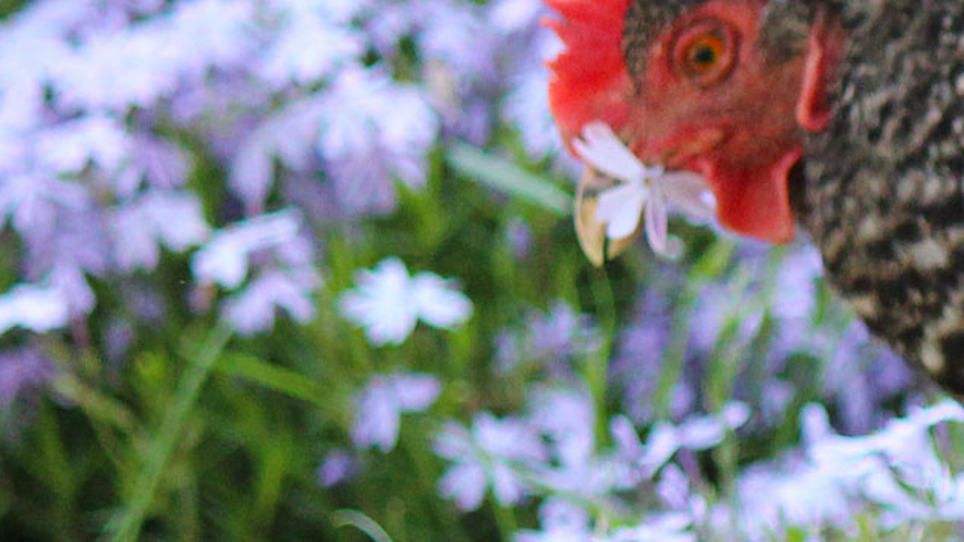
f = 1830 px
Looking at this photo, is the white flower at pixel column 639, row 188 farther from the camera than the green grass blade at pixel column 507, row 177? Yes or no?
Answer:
no
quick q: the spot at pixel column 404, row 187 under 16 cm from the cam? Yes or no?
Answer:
no
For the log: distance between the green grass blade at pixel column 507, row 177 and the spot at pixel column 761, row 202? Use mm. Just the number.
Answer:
92
